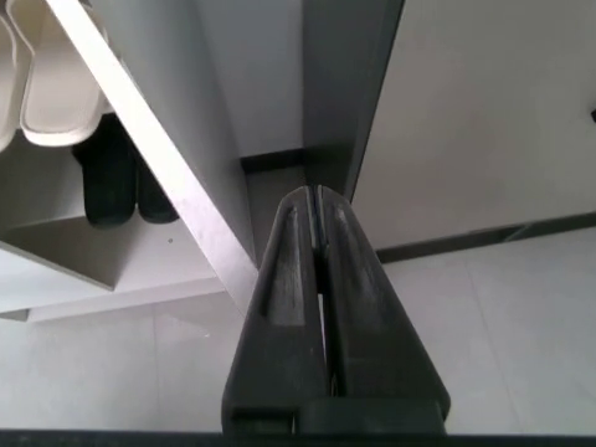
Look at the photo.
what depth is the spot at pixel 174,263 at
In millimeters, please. 791 mm.
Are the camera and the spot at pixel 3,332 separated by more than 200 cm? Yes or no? No.
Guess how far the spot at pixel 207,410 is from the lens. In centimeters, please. 82.5 cm.
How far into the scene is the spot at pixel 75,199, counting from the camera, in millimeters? 621 mm.
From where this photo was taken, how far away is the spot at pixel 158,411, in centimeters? 83.4 cm.
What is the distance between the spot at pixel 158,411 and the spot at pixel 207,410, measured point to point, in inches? 4.2 in.
